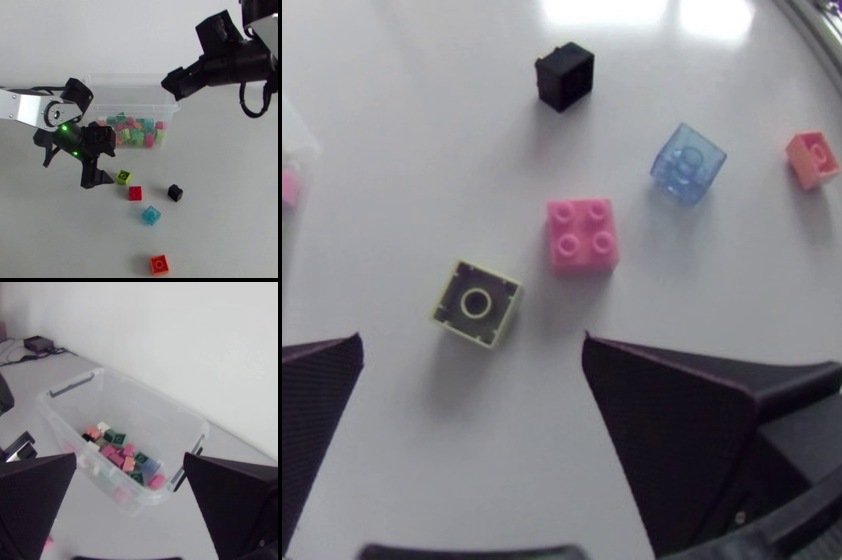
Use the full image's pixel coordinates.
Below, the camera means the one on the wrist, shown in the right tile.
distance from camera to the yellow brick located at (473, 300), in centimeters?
15cm
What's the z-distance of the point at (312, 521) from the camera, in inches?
5in
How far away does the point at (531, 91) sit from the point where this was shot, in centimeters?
20cm
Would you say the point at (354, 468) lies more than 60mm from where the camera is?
Yes
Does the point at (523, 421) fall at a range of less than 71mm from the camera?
No
